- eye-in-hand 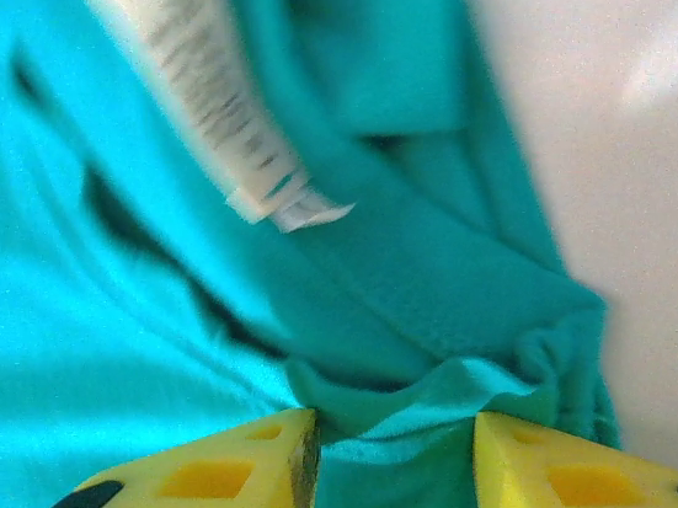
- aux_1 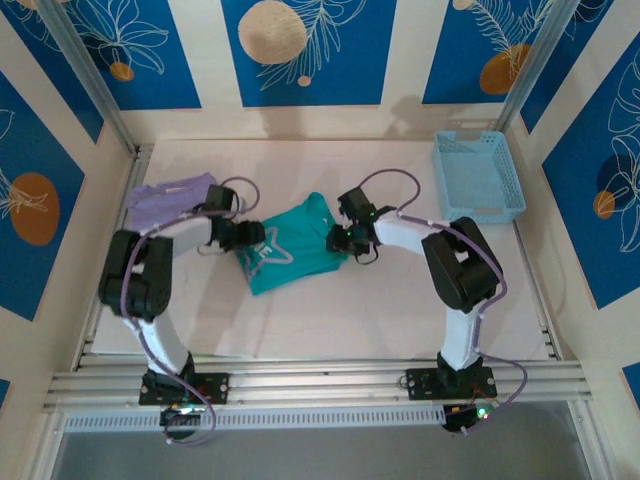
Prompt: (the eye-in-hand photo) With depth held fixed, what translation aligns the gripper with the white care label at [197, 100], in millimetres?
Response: left: 38 millimeters / up: 59 millimeters

